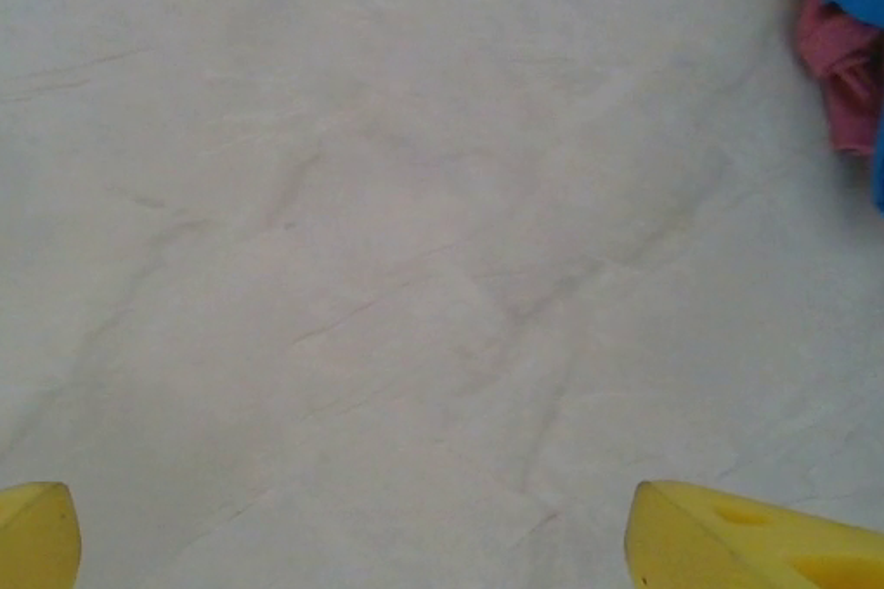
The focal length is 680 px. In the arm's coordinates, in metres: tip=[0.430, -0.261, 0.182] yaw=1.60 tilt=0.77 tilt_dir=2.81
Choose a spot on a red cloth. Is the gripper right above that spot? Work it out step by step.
Red cloth: pixel (848, 52)
Spot straight below the gripper: (203, 473)
Error right in the picture ≈ 0.315 m
Error up in the picture ≈ 0.201 m
Picture right, in the arm's axes = (cos(yaw), sin(yaw)) = (cos(1.60), sin(1.60)) = (-0.029, 1.000)
Picture up, in the arm's axes = (-sin(yaw), cos(yaw)) = (-1.000, -0.029)
Move = error right · picture right + error up · picture up = 0.315 · (-0.029, 1.000) + 0.201 · (-1.000, -0.029) = (-0.210, 0.309) m
Target = tip + move = (0.430, -0.261) + (-0.210, 0.309) = (0.220, 0.048) m
Length of the move = √((-0.210)² + 0.309²) = 0.374 m
Lined up (within 0.02 m)? 0.374 ≥ 0.02, so no
